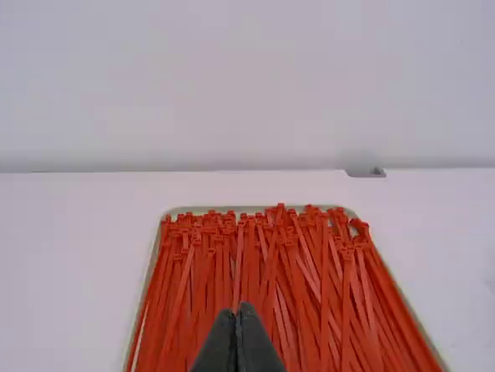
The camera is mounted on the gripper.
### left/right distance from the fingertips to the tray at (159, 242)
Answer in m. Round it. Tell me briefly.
Around 0.09 metres left.

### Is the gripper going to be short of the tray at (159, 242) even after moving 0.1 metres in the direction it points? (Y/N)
Y

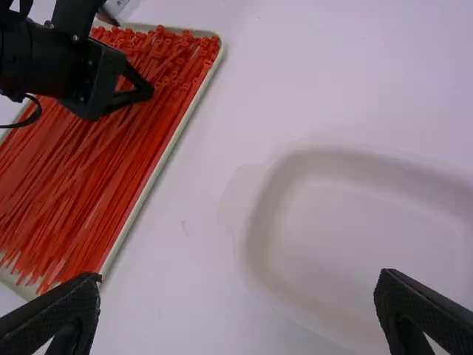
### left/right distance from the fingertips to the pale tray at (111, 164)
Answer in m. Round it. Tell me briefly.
Around 0.15 metres left.

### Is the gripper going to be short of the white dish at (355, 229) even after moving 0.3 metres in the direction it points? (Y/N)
N

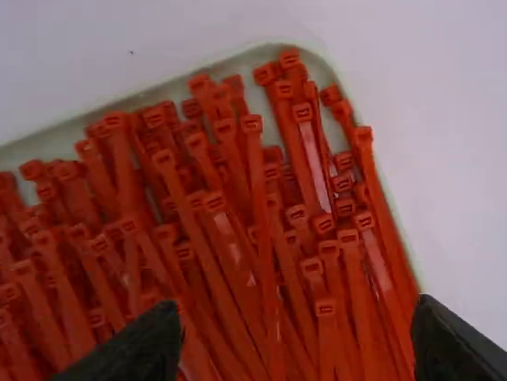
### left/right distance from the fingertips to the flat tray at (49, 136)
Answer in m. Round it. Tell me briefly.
Around 0.11 metres left.

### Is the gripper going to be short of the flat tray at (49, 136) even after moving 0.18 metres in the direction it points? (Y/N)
N

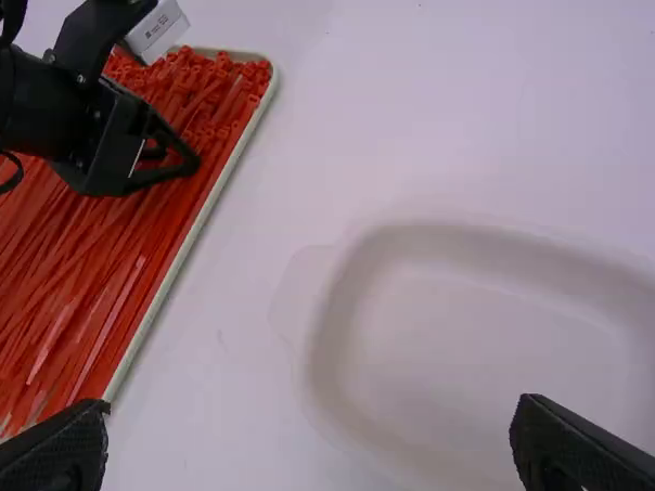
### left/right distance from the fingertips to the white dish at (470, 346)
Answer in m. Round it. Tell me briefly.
Around 0.09 metres right.

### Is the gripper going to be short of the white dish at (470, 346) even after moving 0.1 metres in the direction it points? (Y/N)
Y

